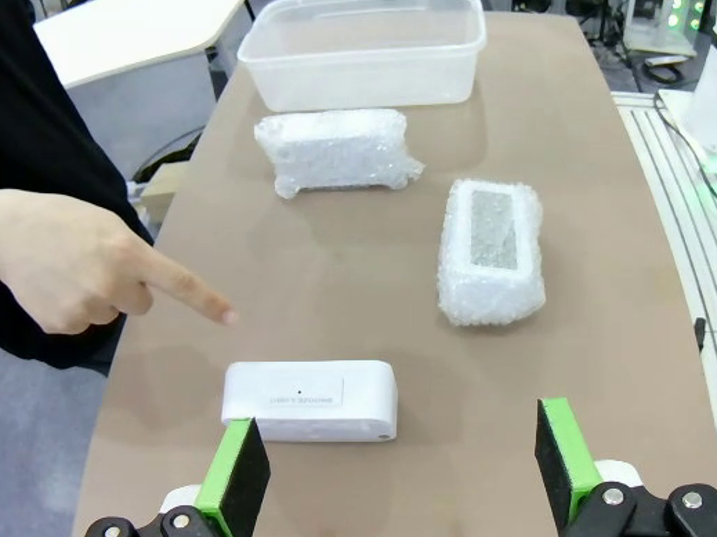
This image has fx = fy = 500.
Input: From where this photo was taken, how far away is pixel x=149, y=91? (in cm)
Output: 259.3 cm
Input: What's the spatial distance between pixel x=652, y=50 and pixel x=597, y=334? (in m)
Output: 2.526 m
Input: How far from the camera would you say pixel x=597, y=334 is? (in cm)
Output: 43.5 cm
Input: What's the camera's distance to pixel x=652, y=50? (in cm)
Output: 218.6 cm
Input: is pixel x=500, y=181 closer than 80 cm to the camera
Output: Yep
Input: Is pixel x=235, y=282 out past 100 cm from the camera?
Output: Nope
